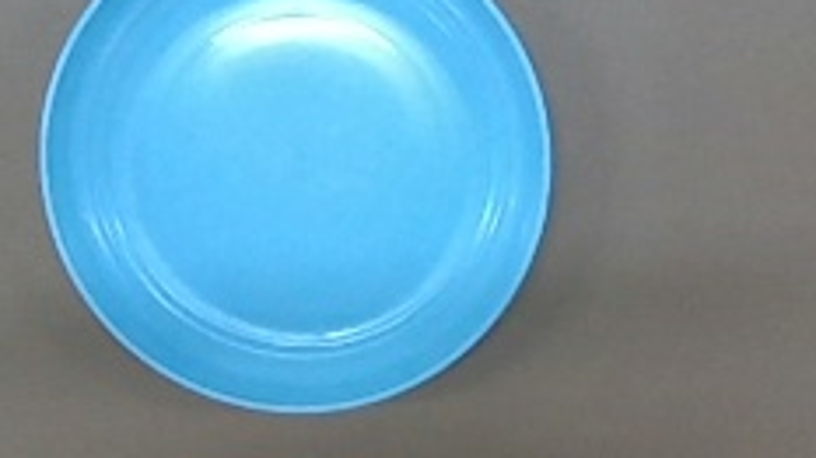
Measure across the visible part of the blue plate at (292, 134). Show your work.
Real span ≈ 19.6 cm
Edges: (43, 160), (548, 160)
Span in the image = 548 - 43 = 505 px
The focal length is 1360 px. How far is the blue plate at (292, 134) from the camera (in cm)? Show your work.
Depth = focal length · real span / span in the image = 1360 · 19.6 / 505 = 52.8 cm
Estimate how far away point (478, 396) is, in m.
0.573
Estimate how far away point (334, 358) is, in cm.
55.4
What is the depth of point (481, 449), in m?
0.578
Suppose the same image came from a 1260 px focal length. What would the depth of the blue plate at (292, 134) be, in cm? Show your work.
Depth = focal length · real span / span in the image = 1260 · 19.6 / 505 = 48.9 cm
